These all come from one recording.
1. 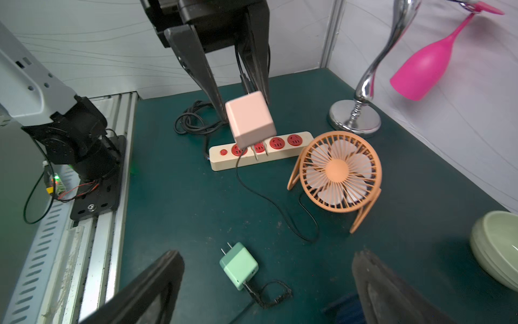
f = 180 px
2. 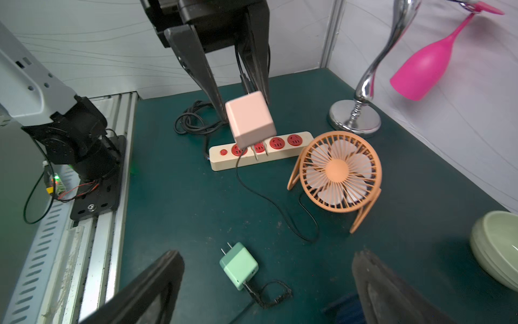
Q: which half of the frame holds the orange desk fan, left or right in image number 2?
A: right
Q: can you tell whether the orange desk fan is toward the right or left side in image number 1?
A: right
